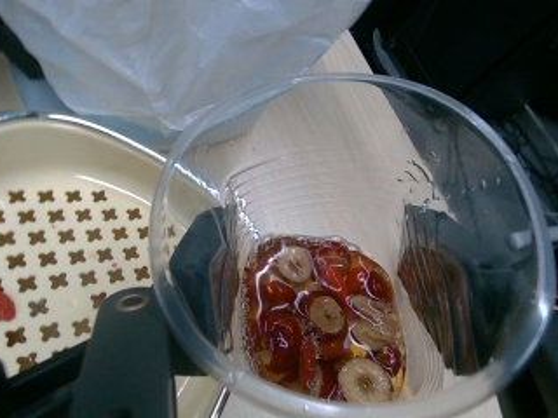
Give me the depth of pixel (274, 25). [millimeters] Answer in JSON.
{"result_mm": 216}
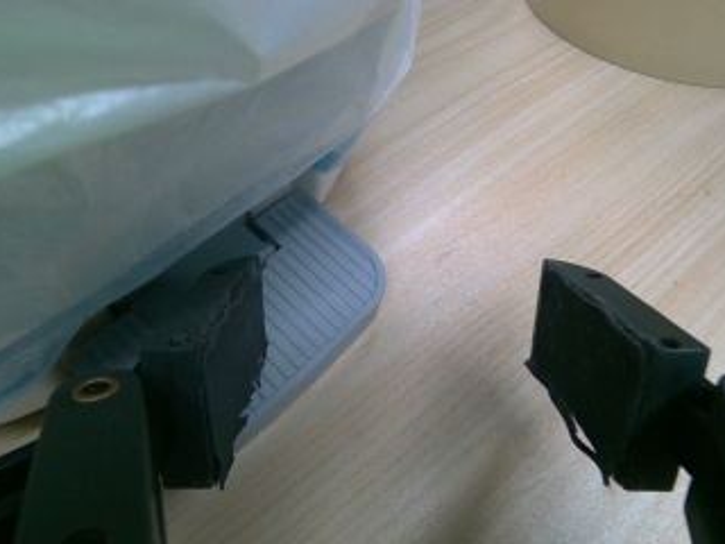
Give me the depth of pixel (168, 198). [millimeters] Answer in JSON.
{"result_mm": 75}
